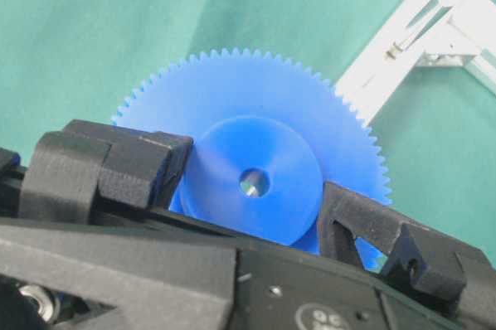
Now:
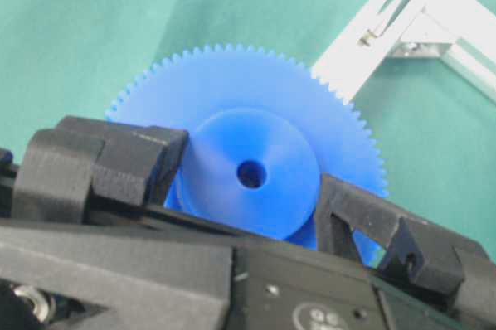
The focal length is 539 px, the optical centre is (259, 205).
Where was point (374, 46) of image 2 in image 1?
[399, 58]
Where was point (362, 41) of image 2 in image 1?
[387, 53]
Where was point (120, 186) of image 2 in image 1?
moved
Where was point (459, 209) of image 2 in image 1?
[474, 220]
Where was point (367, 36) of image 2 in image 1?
[392, 49]
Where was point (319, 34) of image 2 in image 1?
[341, 39]
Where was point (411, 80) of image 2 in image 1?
[432, 87]
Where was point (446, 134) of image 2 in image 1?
[464, 144]
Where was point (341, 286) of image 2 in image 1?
moved
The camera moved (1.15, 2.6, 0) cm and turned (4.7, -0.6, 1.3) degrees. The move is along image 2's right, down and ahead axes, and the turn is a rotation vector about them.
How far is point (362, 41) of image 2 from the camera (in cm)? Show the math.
Same point in image 1: (387, 53)
Lens distortion: small
With the camera's turn undone = (387, 53) rotated by (-4.7, 0.6, -1.3) degrees = (387, 97)
Shift in y = 97 − 41 = 56 px
Pixels from centre = 97 − 205 = -108 px
Depth = (focal length × move down − pixels from centre × move ahead) ÷ shift = (539 × 2.6 − (-108) × 0) ÷ 56 = (1401.4 − 0) ÷ 56 = 1401.4 ÷ 56 = 25.0 cm
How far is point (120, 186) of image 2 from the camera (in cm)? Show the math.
Same point in image 1: it moved, so can't triangulate
Estimated depth ≈ 12.0 cm
